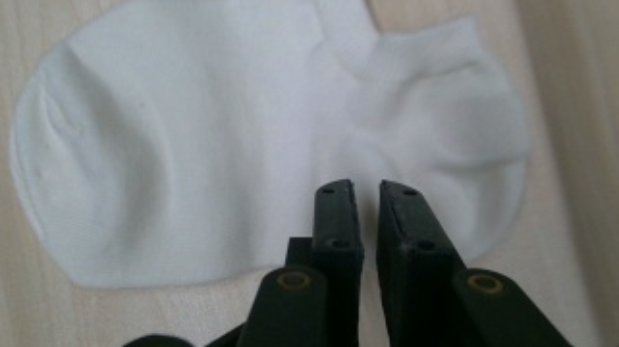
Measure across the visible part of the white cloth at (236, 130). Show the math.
Physical size ≈ 15.9 cm
Opposite edges: (12, 150), (519, 105)
Size in pixels = √((519 - 12)² + (150 - 105)²) = 509 px
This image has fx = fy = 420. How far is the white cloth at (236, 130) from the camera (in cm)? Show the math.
Distance = focal length · physical size / size in pixels = 420 · 15.9 / 509 = 13.1 cm
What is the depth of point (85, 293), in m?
0.130
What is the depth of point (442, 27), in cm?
13.0
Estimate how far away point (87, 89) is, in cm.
13.0
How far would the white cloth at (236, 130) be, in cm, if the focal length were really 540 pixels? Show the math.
Distance = focal length · physical size / size in pixels = 540 · 15.9 / 509 = 16.9 cm
